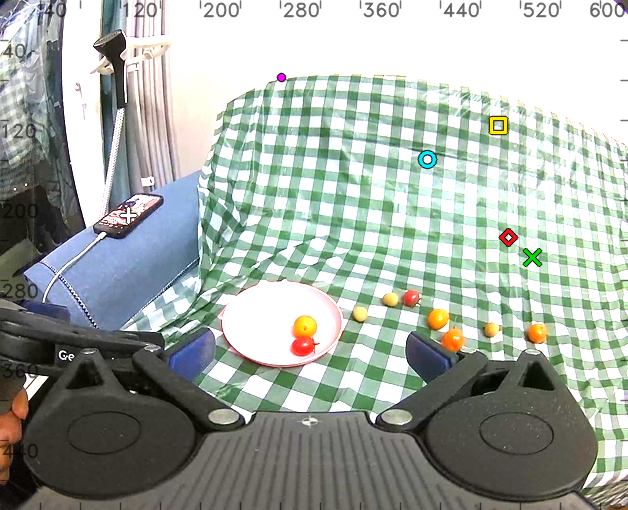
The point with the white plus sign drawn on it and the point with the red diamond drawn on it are 82.8 cm apart.
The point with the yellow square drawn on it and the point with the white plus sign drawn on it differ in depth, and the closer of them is the point with the white plus sign drawn on it.
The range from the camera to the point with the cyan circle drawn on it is 67.7 cm.
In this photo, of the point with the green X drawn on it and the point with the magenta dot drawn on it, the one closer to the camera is the point with the green X drawn on it.
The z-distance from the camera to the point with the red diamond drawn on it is 59.4 cm.
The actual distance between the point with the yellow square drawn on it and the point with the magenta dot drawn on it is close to 68.2 cm.
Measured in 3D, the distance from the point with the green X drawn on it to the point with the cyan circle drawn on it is 36.4 cm.
